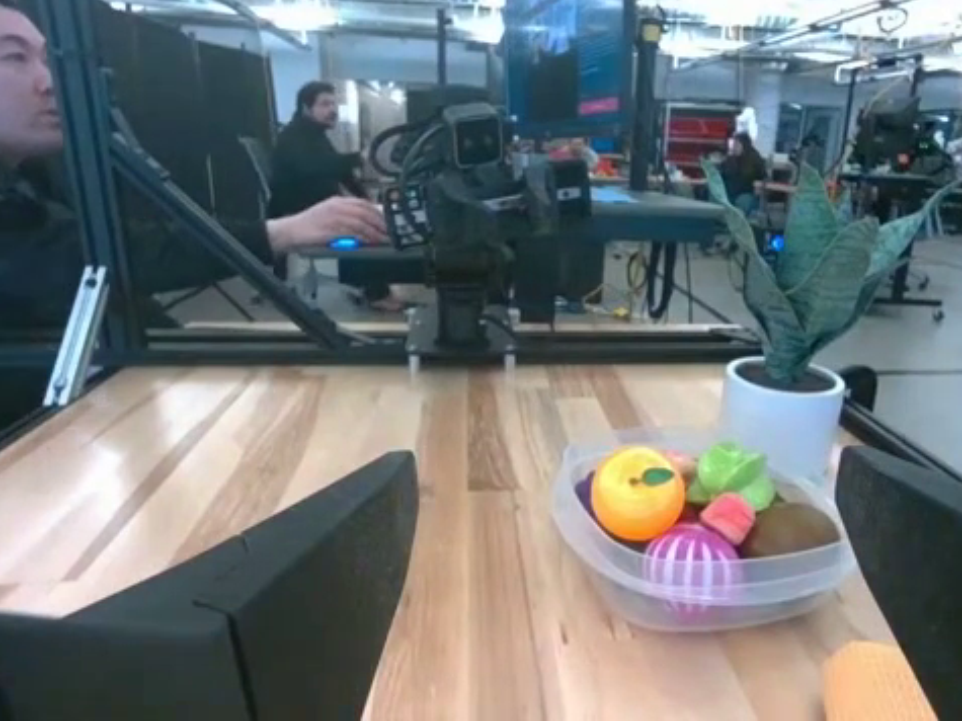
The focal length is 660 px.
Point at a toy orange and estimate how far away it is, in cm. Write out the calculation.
Position in the image: (638, 489)
Opposite edges: (592, 494), (683, 494)
Size in the image = 683 - 592 = 91 px
Real size ≈ 5.0 cm
Depth = focal length · real size / size in the image = 660 · 5.0 / 91 = 36.3 cm
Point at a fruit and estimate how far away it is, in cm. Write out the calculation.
Position in the image: (693, 562)
Opposite edges: (666, 533), (720, 602)
Size in the image = √((720 - 666)² + (602 - 533)²) = 88 px
Real size ≈ 4.4 cm
Depth = focal length · real size / size in the image = 660 · 4.4 / 88 = 33.0 cm
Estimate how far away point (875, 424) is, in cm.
59.6
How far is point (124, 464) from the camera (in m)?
0.492
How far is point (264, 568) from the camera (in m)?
0.066
